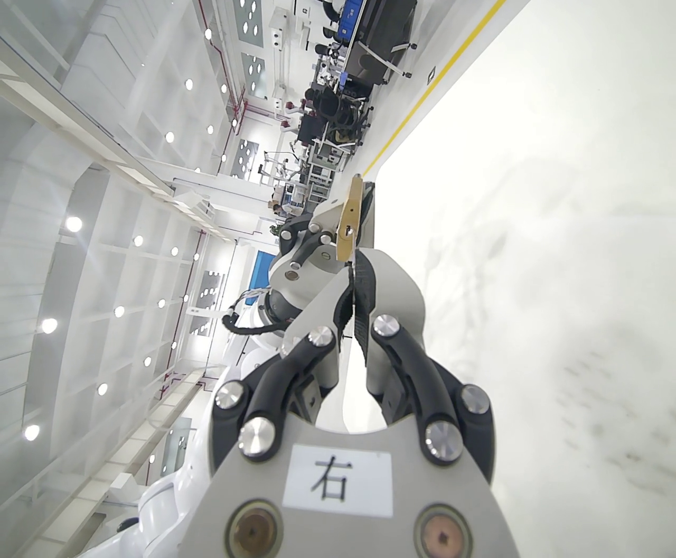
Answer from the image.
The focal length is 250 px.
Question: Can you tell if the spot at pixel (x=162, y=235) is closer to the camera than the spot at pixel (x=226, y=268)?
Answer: Yes

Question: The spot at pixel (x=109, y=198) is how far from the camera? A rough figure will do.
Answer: 3.5 metres

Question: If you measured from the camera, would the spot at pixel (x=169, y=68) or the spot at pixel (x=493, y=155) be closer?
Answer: The spot at pixel (x=493, y=155)

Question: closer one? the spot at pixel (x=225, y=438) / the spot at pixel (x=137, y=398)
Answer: The spot at pixel (x=225, y=438)

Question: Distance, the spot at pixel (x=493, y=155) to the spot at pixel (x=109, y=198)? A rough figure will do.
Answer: 4.9 metres

